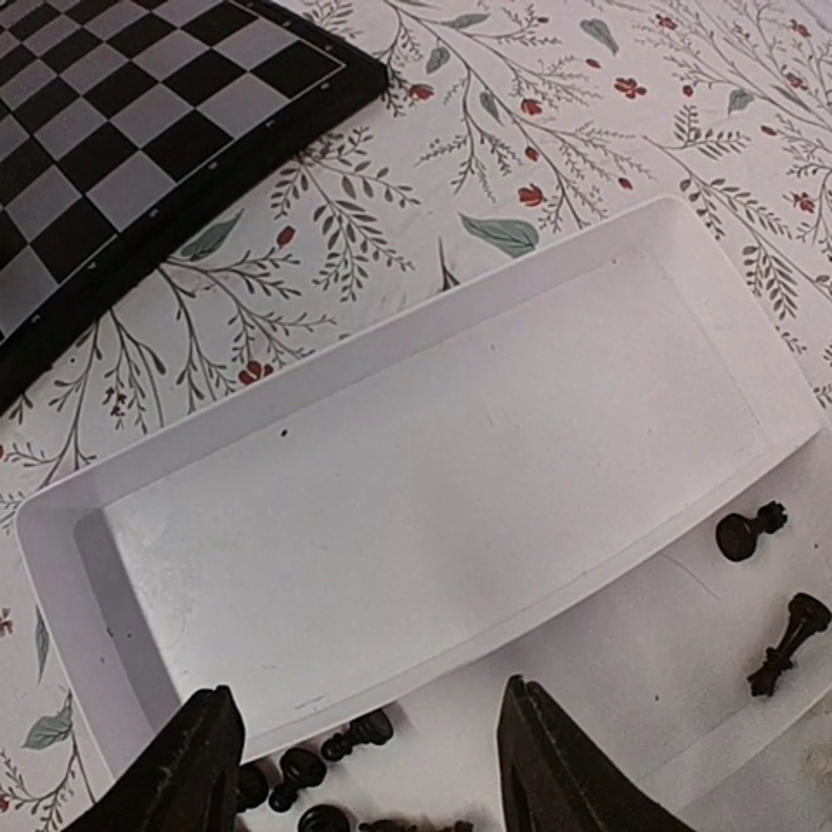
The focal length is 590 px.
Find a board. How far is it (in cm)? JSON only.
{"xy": [80, 134], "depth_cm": 24.0}
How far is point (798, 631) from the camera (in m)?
0.163
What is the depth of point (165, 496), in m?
0.204
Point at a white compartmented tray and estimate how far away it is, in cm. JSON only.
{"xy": [333, 538], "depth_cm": 19.7}
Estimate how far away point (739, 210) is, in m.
0.227
